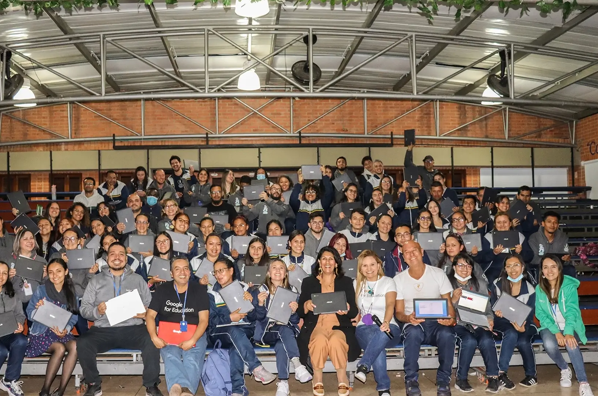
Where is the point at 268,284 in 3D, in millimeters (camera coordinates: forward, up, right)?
(5363, -803, -283)

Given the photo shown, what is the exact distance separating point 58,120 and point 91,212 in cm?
598

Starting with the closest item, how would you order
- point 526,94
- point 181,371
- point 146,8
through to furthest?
point 181,371 → point 146,8 → point 526,94

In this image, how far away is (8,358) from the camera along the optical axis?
16.5ft

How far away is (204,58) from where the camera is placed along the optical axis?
10.6m

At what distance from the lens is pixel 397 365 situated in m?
5.45

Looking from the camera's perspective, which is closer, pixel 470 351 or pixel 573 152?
pixel 470 351

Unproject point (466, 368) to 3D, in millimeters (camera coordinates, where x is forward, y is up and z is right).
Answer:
(5156, -1505, 1480)

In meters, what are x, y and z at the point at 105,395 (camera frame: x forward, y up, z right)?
(5.07, -1.75, -1.72)

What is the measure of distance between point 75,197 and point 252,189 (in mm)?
2978

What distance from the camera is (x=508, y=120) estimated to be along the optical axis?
46.0 ft

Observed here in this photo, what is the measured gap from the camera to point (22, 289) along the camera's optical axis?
5609mm

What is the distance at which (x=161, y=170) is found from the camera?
9.05m

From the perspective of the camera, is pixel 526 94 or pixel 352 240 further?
pixel 526 94

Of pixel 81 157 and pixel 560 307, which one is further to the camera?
pixel 81 157

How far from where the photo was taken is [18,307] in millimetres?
5205

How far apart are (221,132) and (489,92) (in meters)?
5.79

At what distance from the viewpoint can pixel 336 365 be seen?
4953 mm

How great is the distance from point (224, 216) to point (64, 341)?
2.79 m

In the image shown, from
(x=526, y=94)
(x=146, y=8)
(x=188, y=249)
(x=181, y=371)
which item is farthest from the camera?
(x=526, y=94)

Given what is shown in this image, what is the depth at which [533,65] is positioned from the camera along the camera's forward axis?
10.7 metres

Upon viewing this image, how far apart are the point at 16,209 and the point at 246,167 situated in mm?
5995

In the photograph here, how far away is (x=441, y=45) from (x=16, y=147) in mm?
9608
